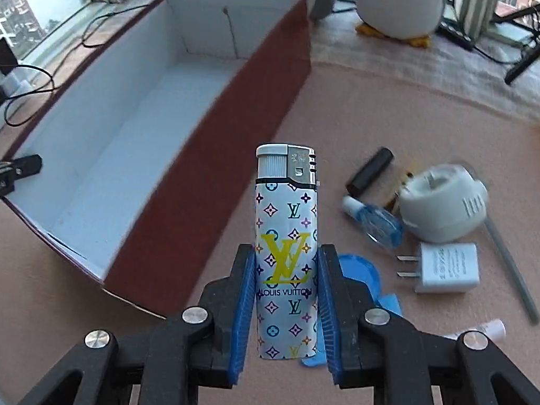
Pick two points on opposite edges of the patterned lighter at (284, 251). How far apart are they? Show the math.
Physical size ≈ 2.2 cm
Endpoints: (256, 252), (317, 250)
Size in the image = √((317 − 256)² + (252 − 250)²) = 61 px
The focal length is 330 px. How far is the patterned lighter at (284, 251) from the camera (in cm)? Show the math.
Distance = focal length × physical size / size in the image = 330 × 2.2 / 61 = 11.9 cm
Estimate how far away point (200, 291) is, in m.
0.24
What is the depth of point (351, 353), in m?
0.07
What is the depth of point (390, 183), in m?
0.28
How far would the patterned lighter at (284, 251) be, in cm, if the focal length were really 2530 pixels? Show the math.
Distance = focal length × physical size / size in the image = 2530 × 2.2 / 61 = 91.2 cm
